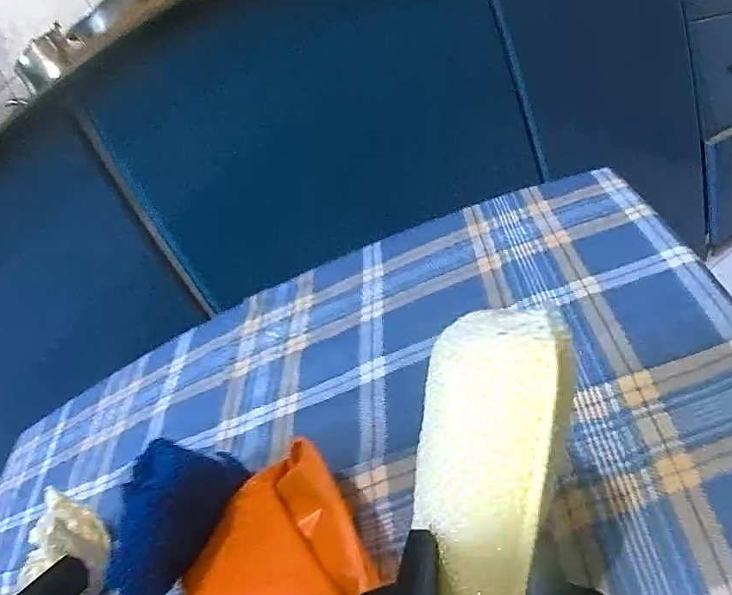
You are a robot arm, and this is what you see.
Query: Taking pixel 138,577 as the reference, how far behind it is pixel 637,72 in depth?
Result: Roughly 21.8 inches.
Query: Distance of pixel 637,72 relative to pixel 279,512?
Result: 31.8 inches or so.
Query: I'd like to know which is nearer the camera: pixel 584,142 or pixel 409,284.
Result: It's pixel 409,284.
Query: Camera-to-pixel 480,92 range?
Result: Roughly 24.5 inches from the viewpoint.
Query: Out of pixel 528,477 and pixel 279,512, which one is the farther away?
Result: Probably pixel 279,512.
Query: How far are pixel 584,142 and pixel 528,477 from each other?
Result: Roughly 28.8 inches.
